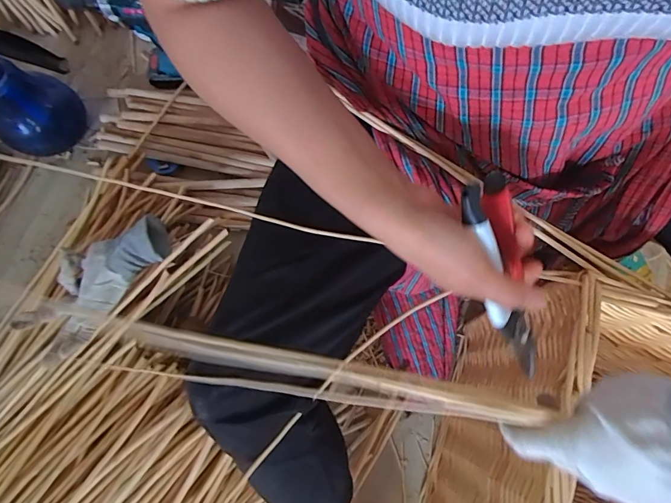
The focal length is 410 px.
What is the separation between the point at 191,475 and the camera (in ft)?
1.761

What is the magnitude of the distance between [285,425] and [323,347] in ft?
0.271

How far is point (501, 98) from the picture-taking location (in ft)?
1.037

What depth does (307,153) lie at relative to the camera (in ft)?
0.966

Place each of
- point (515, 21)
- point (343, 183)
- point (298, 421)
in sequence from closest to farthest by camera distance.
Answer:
point (515, 21) → point (343, 183) → point (298, 421)

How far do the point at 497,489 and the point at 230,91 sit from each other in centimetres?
44.5

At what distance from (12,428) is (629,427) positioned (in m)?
0.687

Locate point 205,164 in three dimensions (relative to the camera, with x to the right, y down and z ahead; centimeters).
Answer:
(-23.5, -15.9, 77.2)

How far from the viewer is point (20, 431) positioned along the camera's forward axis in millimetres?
561

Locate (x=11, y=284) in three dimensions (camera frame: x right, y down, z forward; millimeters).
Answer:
(-563, 58, 755)

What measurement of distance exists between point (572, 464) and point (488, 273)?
0.134 m

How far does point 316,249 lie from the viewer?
383mm

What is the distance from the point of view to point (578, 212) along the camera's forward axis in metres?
0.448

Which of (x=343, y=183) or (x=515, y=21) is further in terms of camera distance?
(x=343, y=183)

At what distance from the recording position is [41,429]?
55.9cm

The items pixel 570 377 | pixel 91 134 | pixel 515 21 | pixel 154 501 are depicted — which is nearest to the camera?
pixel 515 21

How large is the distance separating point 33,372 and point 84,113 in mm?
473

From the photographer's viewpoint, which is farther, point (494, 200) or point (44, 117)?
point (44, 117)

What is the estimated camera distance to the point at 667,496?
0.220m

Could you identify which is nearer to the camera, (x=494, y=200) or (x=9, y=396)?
(x=494, y=200)

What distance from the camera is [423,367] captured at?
2.201 feet

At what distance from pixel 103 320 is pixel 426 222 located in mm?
488

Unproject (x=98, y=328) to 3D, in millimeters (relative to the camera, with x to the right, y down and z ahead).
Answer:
(-315, 103, 571)
